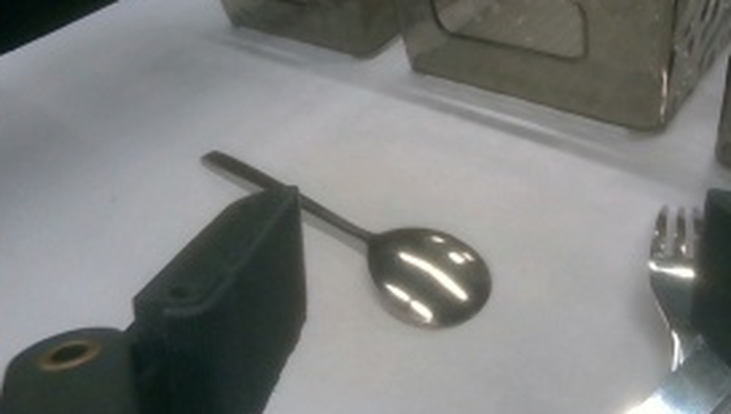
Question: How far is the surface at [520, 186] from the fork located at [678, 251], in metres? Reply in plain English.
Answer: The estimated distance from the fork located at [678, 251] to the surface at [520, 186] is 0.073 metres.

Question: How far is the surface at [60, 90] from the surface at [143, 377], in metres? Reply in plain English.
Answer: The estimated distance from the surface at [143, 377] to the surface at [60, 90] is 0.423 metres.

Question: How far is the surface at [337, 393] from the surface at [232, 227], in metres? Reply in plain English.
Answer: The estimated distance from the surface at [232, 227] to the surface at [337, 393] is 0.130 metres.

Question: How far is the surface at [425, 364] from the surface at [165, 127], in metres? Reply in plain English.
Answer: The estimated distance from the surface at [165, 127] to the surface at [425, 364] is 0.233 metres.

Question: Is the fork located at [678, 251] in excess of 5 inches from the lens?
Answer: yes

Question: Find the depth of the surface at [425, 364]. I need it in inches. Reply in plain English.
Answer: The surface at [425, 364] sits 7.8 inches from the camera.

